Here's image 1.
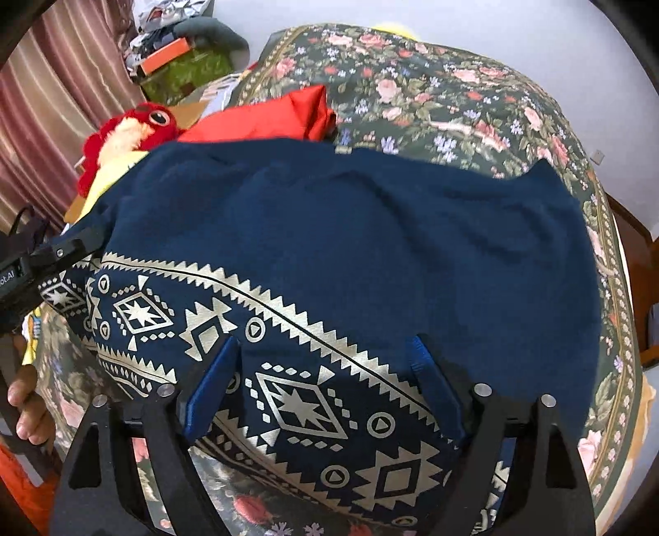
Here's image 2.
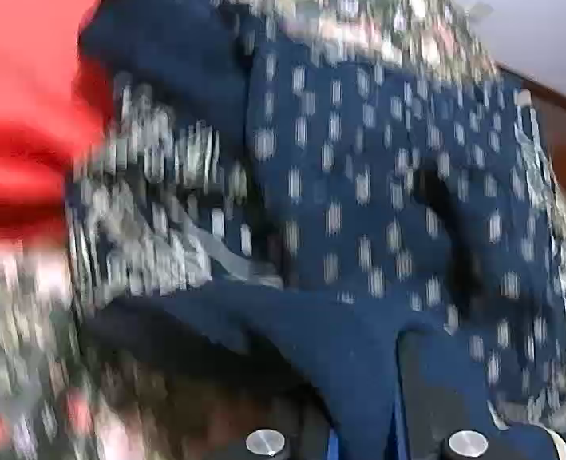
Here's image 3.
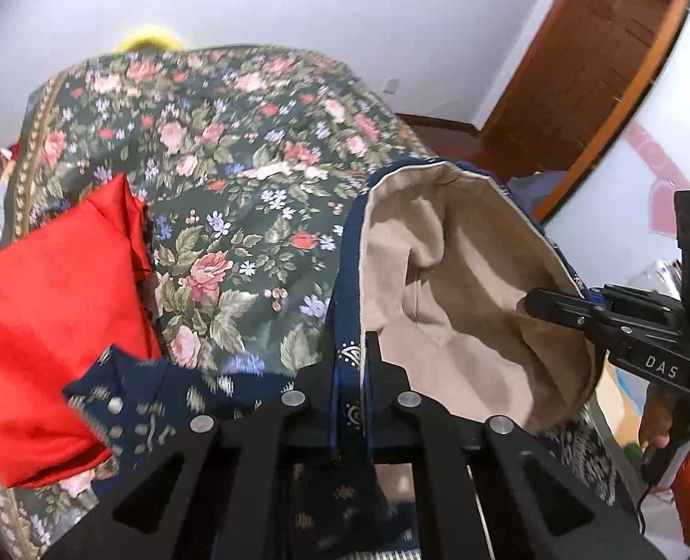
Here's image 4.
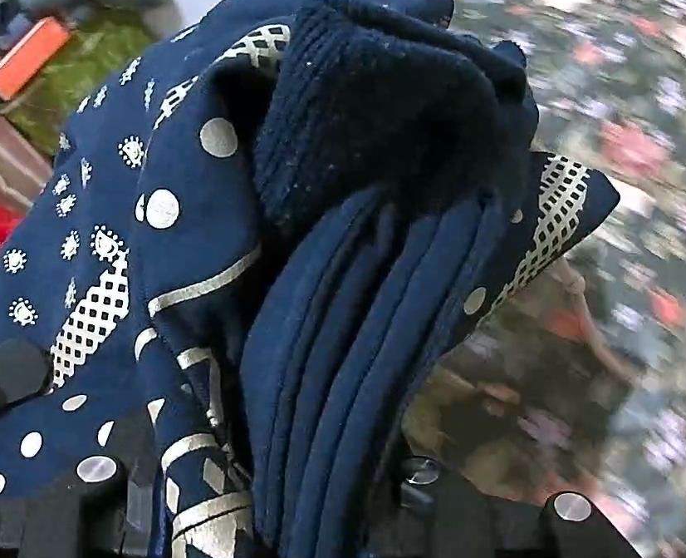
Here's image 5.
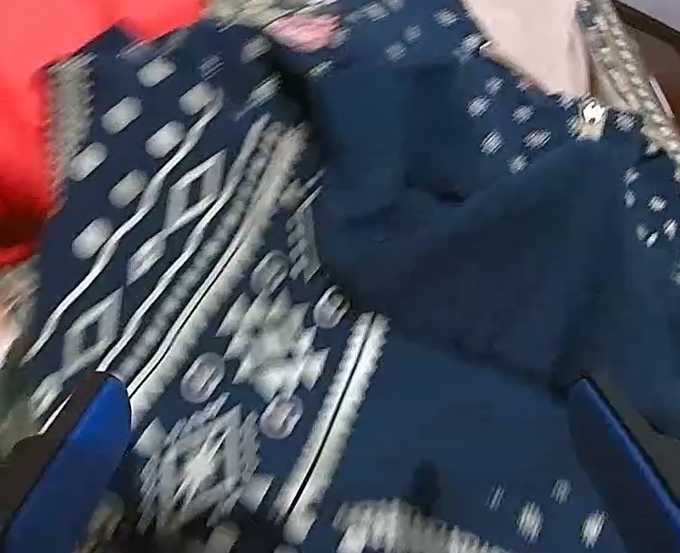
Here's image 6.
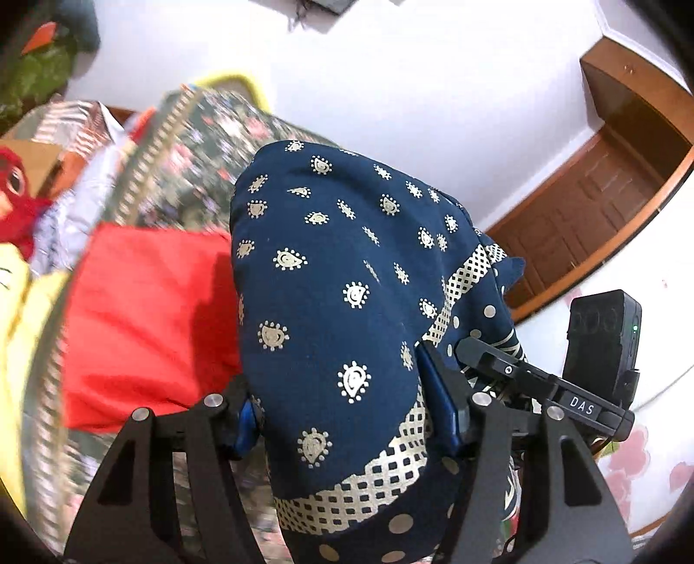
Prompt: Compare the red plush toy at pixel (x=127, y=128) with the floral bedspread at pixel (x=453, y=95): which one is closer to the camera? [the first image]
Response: floral bedspread

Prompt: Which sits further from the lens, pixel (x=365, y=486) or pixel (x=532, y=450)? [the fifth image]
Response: pixel (x=532, y=450)

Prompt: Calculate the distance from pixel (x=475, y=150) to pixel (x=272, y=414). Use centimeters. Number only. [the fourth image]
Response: 6

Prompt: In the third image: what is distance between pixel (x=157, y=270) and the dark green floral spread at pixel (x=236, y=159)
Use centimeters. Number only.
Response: 18

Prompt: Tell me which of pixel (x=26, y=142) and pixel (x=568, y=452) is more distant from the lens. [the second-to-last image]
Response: pixel (x=568, y=452)

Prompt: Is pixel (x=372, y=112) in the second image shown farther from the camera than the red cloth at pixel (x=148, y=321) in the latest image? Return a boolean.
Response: true

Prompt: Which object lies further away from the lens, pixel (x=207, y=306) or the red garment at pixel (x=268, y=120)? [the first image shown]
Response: red garment at pixel (x=268, y=120)

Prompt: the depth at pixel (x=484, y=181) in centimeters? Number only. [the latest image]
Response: 172

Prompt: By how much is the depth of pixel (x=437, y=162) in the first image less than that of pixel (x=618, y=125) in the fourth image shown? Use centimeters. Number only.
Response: 13

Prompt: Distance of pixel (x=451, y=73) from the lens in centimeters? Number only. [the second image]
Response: 59

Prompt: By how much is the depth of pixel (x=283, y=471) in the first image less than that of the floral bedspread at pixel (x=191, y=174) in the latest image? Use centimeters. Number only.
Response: 26

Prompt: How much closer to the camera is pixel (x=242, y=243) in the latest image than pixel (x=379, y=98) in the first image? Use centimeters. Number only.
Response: 24

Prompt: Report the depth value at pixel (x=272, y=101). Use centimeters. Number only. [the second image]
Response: 30

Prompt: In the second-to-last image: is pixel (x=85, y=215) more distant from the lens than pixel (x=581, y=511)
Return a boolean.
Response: false

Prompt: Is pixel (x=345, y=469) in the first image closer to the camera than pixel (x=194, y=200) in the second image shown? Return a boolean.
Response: true

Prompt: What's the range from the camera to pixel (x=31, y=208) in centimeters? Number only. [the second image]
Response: 26

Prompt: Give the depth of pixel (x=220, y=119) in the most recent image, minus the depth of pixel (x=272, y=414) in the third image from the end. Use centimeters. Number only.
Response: 31

